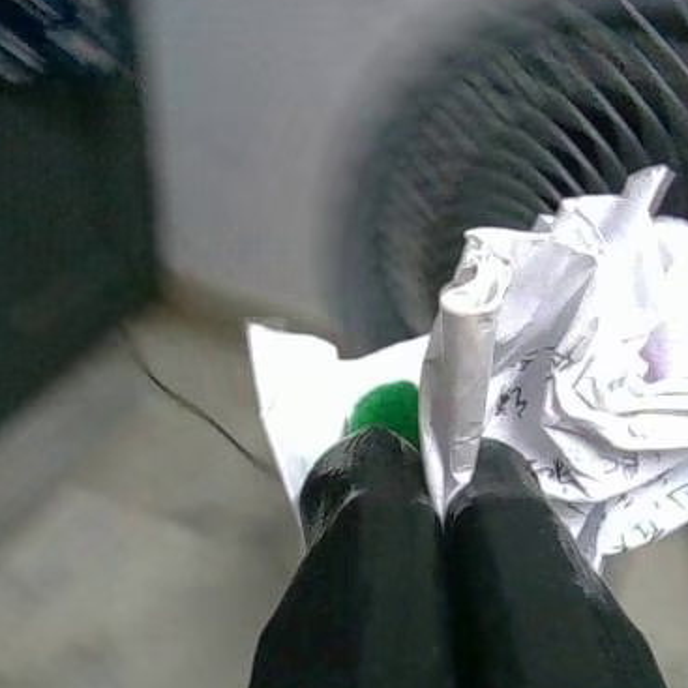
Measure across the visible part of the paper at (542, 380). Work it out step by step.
Real size ≈ 5.0 cm
Opposite edges: (476, 229), (617, 552)
Size in pixels = √((617 - 476)² + (552 - 229)²) = 352 px
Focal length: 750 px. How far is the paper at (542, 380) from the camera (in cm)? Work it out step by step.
Distance from the camera = focal length × real size / size in pixels = 750 × 5.0 / 352 = 10.7 cm
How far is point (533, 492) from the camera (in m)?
0.076
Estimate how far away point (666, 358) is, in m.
0.107
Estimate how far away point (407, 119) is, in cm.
35.2
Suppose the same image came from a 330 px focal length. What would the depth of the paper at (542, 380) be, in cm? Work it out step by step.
Distance from the camera = focal length × real size / size in pixels = 330 × 5.0 / 352 = 4.7 cm
